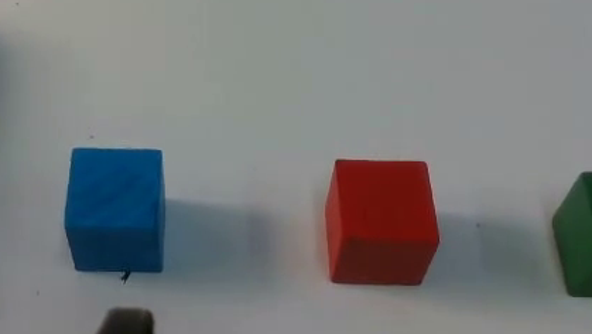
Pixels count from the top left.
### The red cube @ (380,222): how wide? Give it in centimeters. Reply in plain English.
The width of the red cube @ (380,222) is 5.8 centimeters.

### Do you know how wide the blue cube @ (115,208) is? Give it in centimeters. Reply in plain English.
In reality, the blue cube @ (115,208) is 4.9 centimeters wide.

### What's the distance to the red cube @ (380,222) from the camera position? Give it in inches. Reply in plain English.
The depth of the red cube @ (380,222) is 16.4 inches.

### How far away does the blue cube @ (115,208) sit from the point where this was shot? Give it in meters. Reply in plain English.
The blue cube @ (115,208) lies at roughly 0.423 meters from the camera.

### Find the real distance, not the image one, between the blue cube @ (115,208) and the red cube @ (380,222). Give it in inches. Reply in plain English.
The vector from the blue cube @ (115,208) to the red cube @ (380,222) has a length of 5.1 inches.

